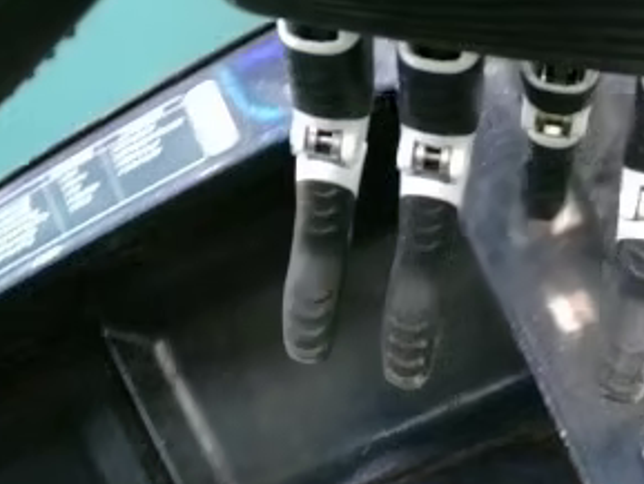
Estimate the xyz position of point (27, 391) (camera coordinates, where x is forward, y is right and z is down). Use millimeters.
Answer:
(458, -172, 85)

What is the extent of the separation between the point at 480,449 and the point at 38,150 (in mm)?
339

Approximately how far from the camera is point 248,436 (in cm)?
54.9

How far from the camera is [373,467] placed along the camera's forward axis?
1.729ft

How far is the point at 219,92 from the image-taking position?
24.4cm

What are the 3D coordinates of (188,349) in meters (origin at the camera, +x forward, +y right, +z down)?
(0.547, -0.091, 0.071)

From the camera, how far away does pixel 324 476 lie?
539mm

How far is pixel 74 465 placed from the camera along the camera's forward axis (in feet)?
1.54

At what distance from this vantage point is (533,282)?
8.79 inches

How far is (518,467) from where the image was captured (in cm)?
43.1

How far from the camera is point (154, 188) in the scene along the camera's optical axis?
25.6cm

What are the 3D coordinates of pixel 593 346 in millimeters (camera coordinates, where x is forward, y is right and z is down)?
(220, 76, 30)

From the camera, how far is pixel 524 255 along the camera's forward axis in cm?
22.3

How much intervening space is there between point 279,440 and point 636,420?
359 mm
